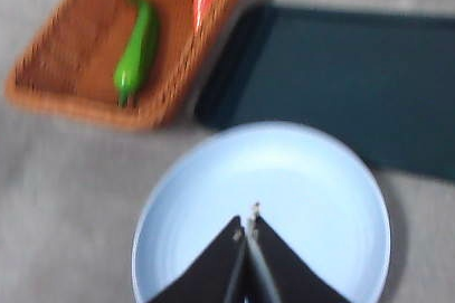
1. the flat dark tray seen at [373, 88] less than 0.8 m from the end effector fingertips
yes
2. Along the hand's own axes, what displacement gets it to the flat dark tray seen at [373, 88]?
right 0.110 m, down 0.052 m and forward 0.318 m
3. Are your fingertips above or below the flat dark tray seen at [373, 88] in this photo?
below
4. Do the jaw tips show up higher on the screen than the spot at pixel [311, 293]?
yes
